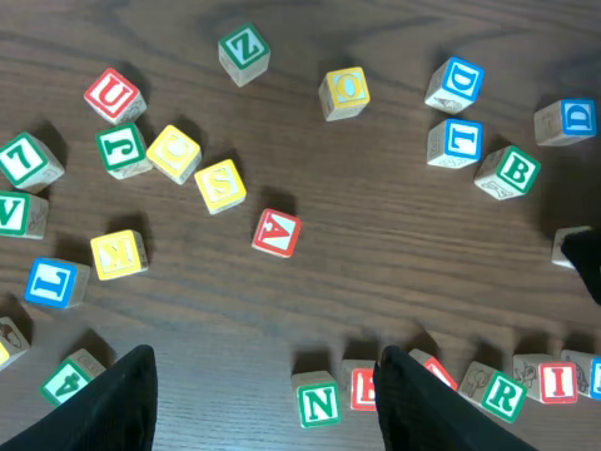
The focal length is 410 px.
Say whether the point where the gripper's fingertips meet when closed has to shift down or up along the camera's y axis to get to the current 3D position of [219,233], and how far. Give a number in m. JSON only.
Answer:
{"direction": "up", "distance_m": 0.027}

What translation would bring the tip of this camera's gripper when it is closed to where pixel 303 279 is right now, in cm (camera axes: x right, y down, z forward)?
(1.2, 1.0, 23.3)

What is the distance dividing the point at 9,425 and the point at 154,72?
0.293 meters

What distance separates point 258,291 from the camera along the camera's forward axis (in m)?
0.321

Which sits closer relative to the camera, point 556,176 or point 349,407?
point 349,407

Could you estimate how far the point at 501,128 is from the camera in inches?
14.64

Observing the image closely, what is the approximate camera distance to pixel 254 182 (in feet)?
1.078

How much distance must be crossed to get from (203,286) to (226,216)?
5.8cm

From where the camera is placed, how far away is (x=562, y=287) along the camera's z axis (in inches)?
14.47

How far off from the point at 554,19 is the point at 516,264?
0.229 meters

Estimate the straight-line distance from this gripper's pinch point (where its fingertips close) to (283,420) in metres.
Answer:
0.250

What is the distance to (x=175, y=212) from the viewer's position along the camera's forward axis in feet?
1.033

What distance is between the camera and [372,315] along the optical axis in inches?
13.21

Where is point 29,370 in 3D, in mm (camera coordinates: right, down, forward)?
(-203, 108, 285)

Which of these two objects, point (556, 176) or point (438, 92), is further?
point (556, 176)

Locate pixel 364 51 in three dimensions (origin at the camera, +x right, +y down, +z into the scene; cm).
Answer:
(5.5, -15.0, 35.6)

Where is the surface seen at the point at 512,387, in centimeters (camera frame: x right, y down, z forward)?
(15.8, 12.2, 31.9)

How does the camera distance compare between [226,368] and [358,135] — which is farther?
[358,135]

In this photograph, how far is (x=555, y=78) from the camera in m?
0.386

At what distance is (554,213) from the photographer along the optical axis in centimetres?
37.3

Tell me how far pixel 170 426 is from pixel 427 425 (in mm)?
286

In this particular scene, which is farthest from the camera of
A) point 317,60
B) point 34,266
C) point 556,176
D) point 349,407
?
point 556,176

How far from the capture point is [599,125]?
389mm

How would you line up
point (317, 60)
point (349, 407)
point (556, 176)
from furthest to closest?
point (556, 176)
point (317, 60)
point (349, 407)

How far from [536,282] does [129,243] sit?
0.334 m

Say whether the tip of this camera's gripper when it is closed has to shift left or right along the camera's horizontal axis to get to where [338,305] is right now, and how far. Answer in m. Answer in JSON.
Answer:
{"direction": "right", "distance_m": 0.040}

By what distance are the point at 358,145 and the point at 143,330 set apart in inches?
8.98
